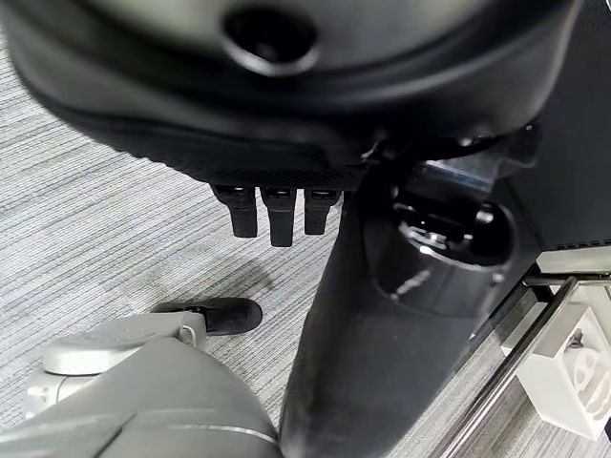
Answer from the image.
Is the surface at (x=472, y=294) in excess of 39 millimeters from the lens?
Yep
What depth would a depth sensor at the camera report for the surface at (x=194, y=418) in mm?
104 millimeters
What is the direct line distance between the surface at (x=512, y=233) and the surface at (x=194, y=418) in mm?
116 millimeters
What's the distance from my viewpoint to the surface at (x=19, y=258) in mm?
482 millimeters
